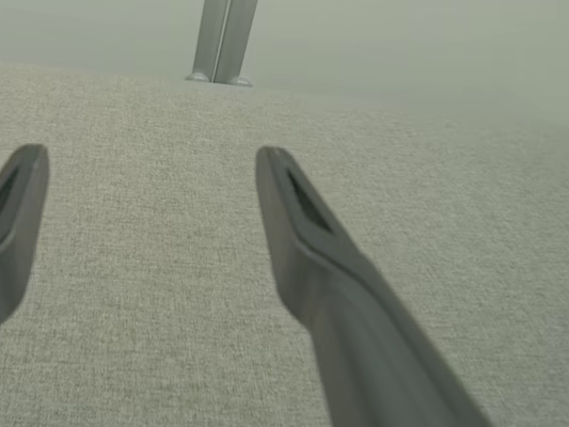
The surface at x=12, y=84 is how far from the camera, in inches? 14.3
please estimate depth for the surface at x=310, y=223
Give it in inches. 3.6
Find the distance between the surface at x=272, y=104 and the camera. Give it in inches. 17.1
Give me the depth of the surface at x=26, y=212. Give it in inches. 3.2
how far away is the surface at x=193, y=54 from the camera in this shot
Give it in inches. 29.1
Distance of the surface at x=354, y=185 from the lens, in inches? 14.2
